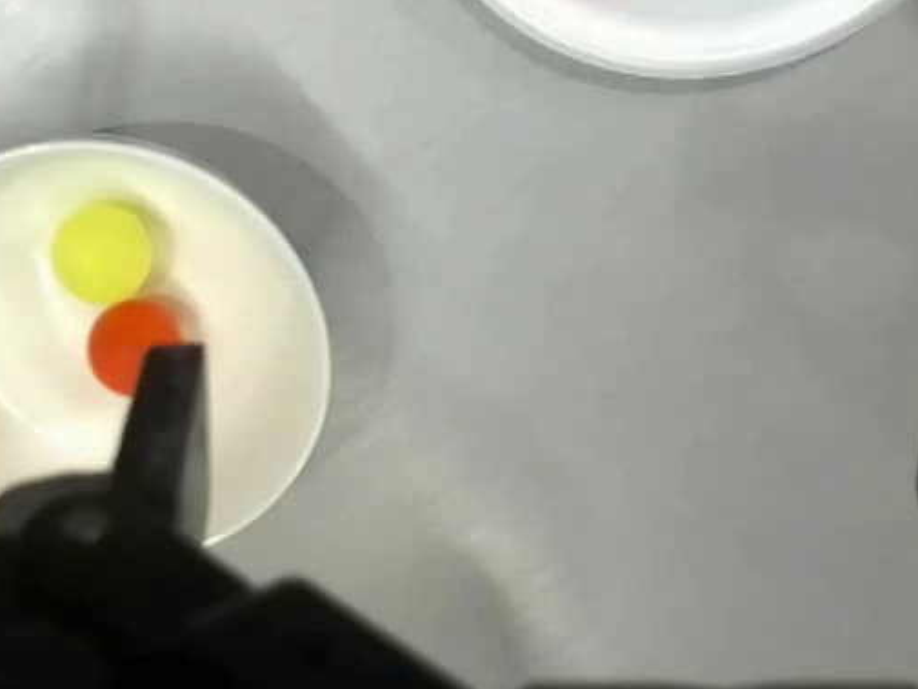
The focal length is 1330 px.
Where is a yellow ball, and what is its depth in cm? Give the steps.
Position in the image: (99, 239)
Edge pixels: (101, 202), (101, 304)
Size in the image = 304 − 202 = 102 px
True size ≈ 4.0 cm
Depth = focal length × true size / size in the image = 1330 × 4.0 / 102 = 52.2 cm
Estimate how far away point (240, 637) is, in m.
0.094
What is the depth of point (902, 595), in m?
0.603
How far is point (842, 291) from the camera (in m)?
0.554
